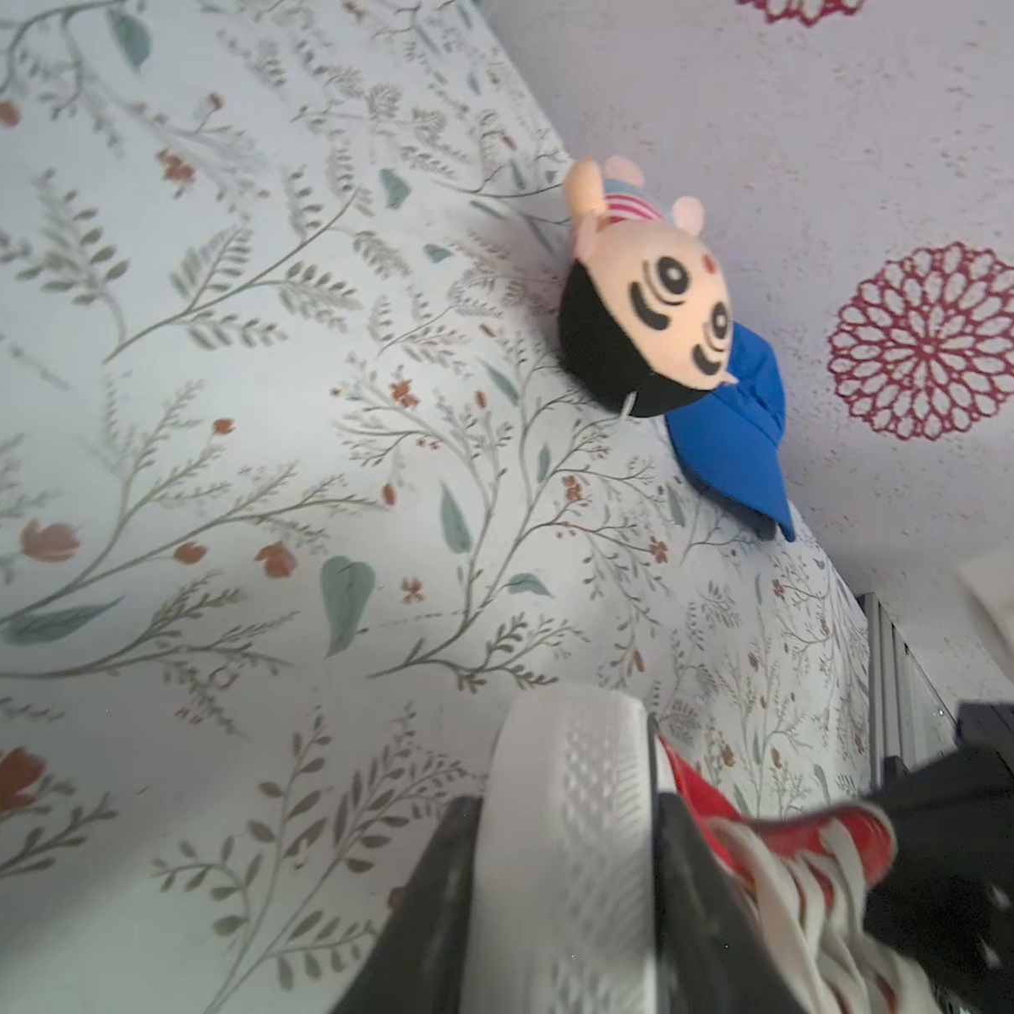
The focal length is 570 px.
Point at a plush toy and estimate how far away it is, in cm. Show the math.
Position in the image: (645, 314)
Edges: (563, 291), (725, 279)
Size in the image = sqrt((725 - 563)^2 + (291 - 279)^2) = 162 px
Physical size: about 10.0 cm
Depth = focal length * physical size / size in the image = 570 * 10.0 / 162 = 35.2 cm
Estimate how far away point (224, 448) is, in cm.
18.4
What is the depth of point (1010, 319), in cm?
50.6
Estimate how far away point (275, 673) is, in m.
0.17
